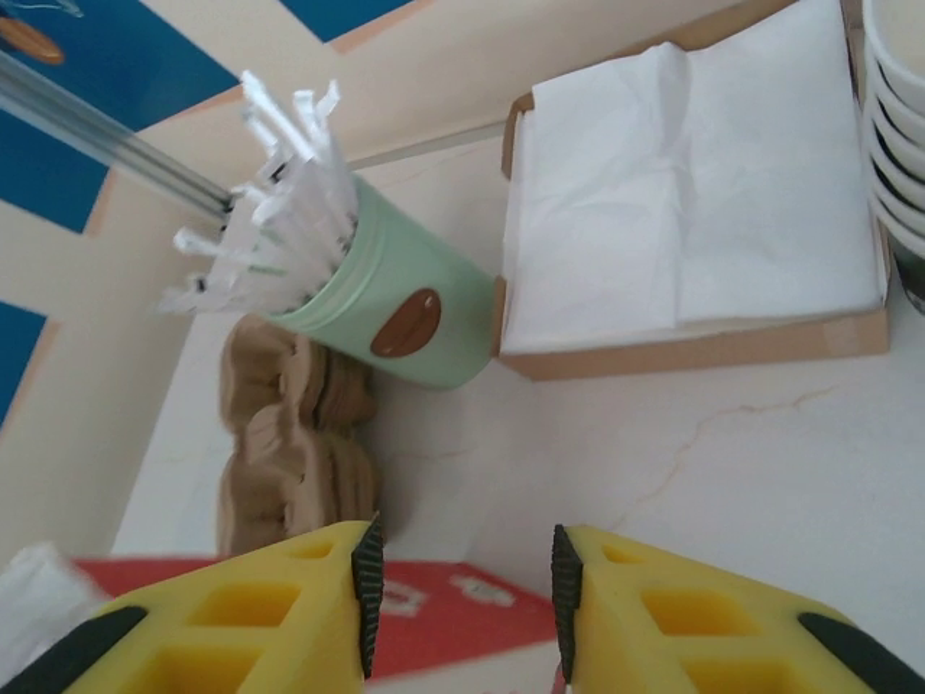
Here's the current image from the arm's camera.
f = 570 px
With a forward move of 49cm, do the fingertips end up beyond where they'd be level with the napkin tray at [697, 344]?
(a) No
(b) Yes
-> b
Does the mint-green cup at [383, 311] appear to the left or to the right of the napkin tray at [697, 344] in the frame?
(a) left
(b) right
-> a
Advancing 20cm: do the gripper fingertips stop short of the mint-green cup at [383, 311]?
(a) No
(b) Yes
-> b
